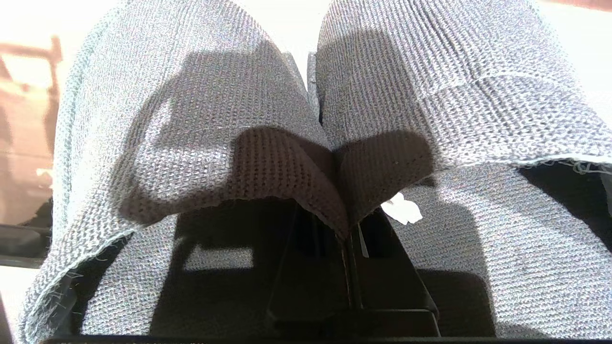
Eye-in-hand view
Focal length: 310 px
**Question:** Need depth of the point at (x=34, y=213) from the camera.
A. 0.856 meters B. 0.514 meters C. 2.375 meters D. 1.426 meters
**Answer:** B.

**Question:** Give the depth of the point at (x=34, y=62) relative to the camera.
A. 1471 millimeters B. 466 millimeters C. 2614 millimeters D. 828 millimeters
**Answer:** B.

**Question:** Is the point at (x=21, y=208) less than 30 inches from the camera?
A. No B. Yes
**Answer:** B.

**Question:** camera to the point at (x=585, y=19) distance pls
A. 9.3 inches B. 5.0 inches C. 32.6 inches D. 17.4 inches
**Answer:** D.

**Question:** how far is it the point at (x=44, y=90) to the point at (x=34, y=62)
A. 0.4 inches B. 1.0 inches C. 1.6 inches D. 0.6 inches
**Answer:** C.

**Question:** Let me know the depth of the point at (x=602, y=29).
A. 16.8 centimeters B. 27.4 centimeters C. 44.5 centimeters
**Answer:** C.

